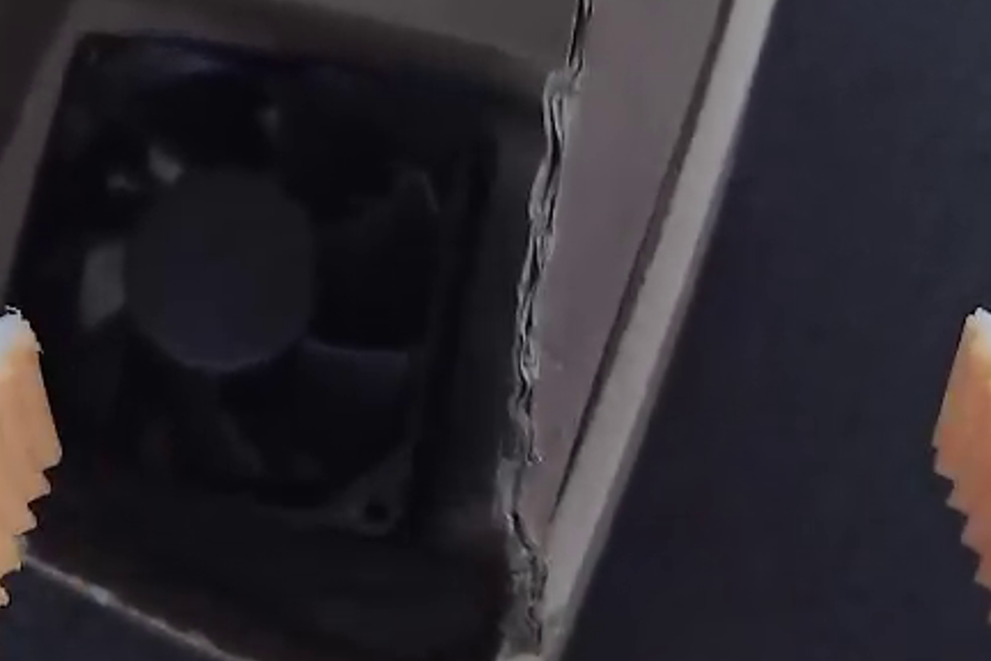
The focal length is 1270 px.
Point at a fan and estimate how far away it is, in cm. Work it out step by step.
Location: (271, 281)
Opposite edges: (185, 482), (294, 62)
Size in the image = √((294 - 185)² + (482 - 62)²) = 434 px
Real size ≈ 9.5 cm
Depth = focal length · real size / size in the image = 1270 · 9.5 / 434 = 27.8 cm
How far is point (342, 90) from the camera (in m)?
0.28
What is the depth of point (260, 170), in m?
0.27
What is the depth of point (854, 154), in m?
0.28
